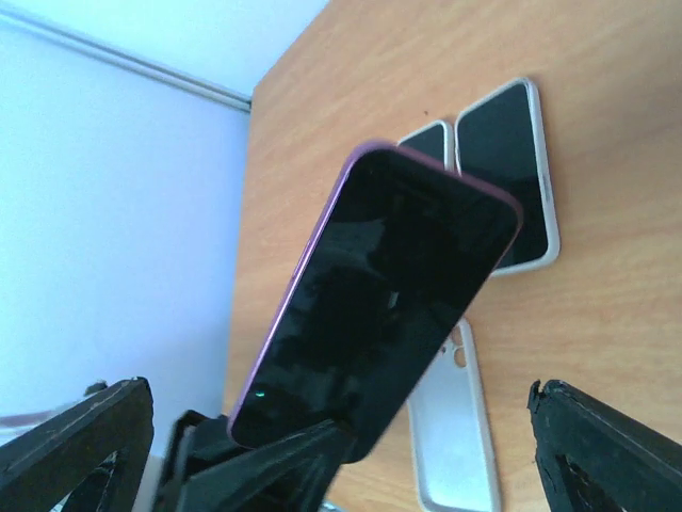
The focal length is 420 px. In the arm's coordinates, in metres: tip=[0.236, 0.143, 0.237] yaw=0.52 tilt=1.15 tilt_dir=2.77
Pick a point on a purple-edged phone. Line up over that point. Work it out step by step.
Purple-edged phone: pixel (410, 235)
Spot straight below the gripper: right of the picture
Offset right in the picture ≈ -0.012 m
Offset up in the picture ≈ 0.054 m
Picture right, in the arm's axes = (cos(yaw), sin(yaw)) = (cos(0.52), sin(0.52)) = (0.868, 0.497)
Picture up, in the arm's axes = (-sin(yaw), cos(yaw)) = (-0.497, 0.868)
Move = offset right · picture right + offset up · picture up = -0.012 · (0.868, 0.497) + 0.054 · (-0.497, 0.868) = (-0.037, 0.041) m
Target = tip + move = (0.236, 0.143) + (-0.037, 0.041) = (0.199, 0.184) m
Length of the move = √((-0.037)² + 0.041²) = 0.055 m
Already lined up (within 0.02 m)? 0.055 ≥ 0.02, so no
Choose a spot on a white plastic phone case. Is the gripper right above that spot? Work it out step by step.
White plastic phone case: pixel (453, 456)
Spot straight below the gripper: right of the picture
Offset right in the picture ≈ -0.165 m
Offset up in the picture ≈ -0.042 m
Picture right, in the arm's axes = (cos(yaw), sin(yaw)) = (cos(0.52), sin(0.52)) = (0.868, 0.497)
Picture up, in the arm's axes = (-sin(yaw), cos(yaw)) = (-0.497, 0.868)
Move = offset right · picture right + offset up · picture up = -0.165 · (0.868, 0.497) + (-0.042) · (-0.497, 0.868) = (-0.122, -0.118) m
Target = tip + move = (0.236, 0.143) + (-0.122, -0.118) = (0.114, 0.025) m
Length of the move = √((-0.122)² + (-0.118)²) = 0.170 m
Lined up (within 0.02 m)? 0.170 ≥ 0.02, so no
